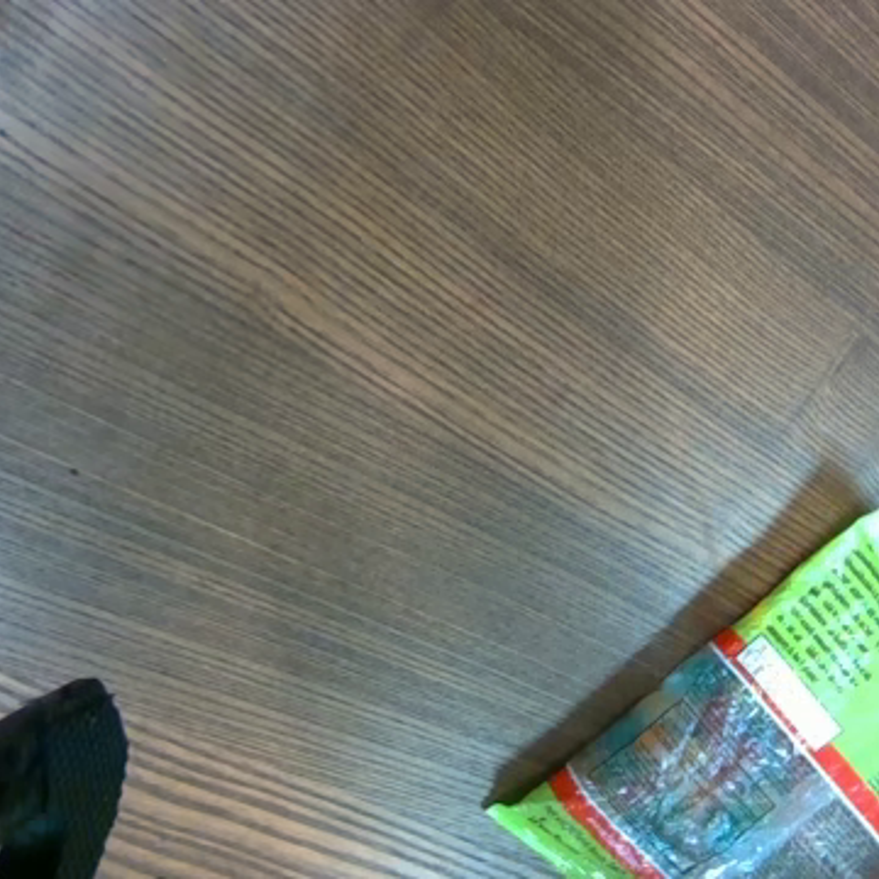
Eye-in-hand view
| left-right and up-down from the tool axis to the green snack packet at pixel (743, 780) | right by 7.7 centimeters, down by 15.3 centimeters |
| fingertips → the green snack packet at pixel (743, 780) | 21.1 centimeters |
